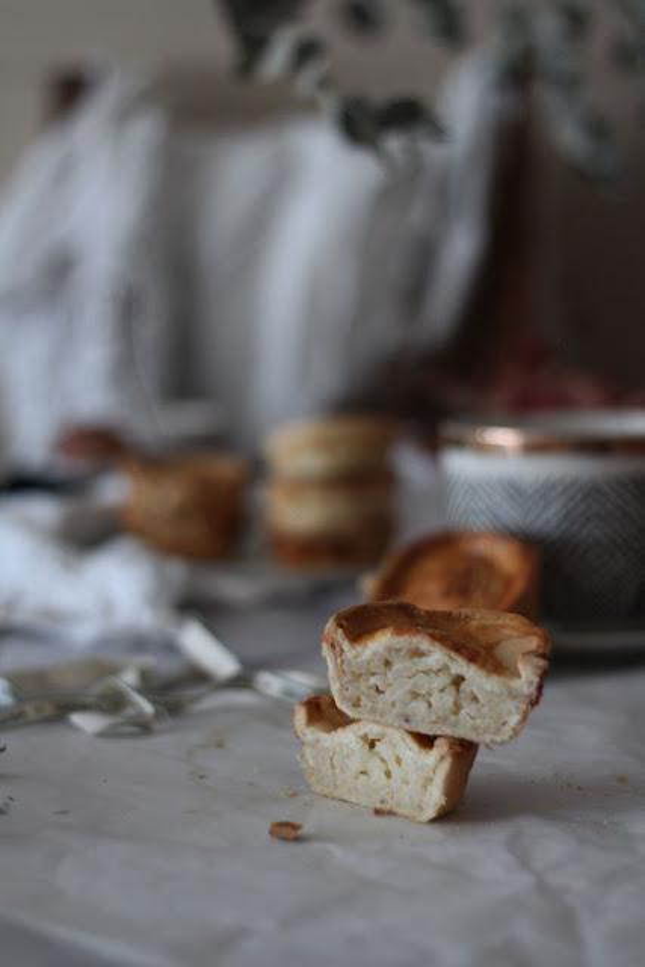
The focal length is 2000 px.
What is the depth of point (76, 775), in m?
0.611
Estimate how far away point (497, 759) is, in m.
0.624
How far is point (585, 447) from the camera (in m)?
0.749
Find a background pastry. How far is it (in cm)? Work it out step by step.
Position in the image: (459, 573)
Edge pixels: (364, 579), (538, 571)
Size in the image = √((538 - 364)² + (579 - 571)²) = 174 px
Physical size ≈ 6.4 cm
Distance from the camera = focal length · physical size / size in the image = 2000 · 6.4 / 174 = 73.6 cm
